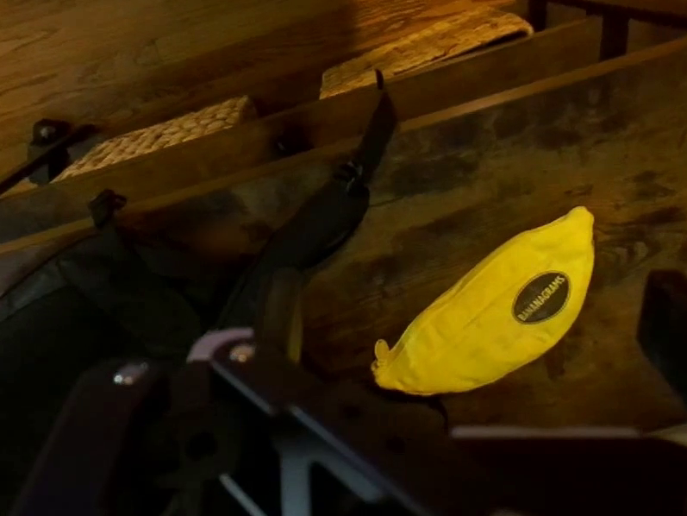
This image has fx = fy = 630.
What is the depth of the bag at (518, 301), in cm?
50.3
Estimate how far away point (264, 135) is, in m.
0.851
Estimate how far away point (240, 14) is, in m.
1.173
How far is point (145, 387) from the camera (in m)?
0.103
